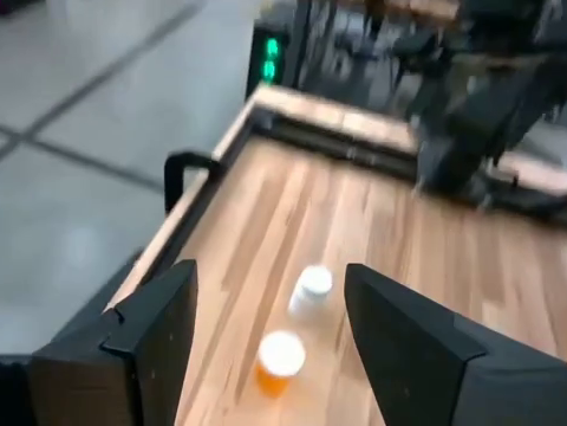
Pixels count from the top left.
**Question:** What width must the gripper clear to close on the white cap @ column 280, row 350?
Options: 45 mm | 10 mm | 21 mm | 96 mm
**Answer:** 45 mm

**Question:** The white bottle @ column 312, row 290: how wide?
Options: 21 mm | 7 mm | 12 mm | 37 mm
**Answer:** 37 mm

